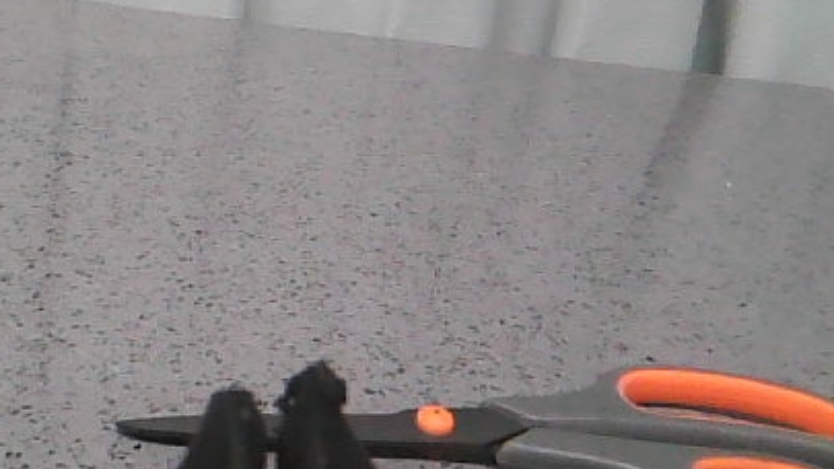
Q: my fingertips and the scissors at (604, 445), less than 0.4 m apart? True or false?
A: True
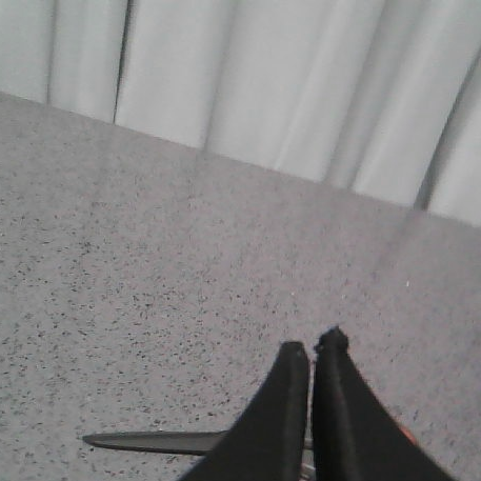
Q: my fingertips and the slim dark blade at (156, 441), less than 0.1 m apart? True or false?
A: False
